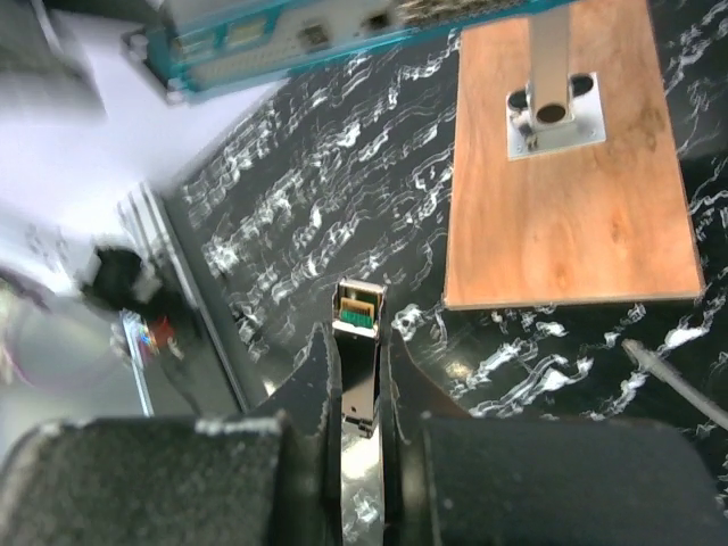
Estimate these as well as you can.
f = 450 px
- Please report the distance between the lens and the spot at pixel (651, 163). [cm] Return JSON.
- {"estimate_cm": 43.0}
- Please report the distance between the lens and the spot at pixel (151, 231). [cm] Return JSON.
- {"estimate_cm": 79.1}
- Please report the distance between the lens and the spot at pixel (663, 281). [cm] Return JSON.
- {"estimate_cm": 38.2}
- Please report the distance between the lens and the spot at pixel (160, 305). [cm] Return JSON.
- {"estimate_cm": 62.9}
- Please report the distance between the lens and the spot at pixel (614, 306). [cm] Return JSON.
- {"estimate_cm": 40.3}
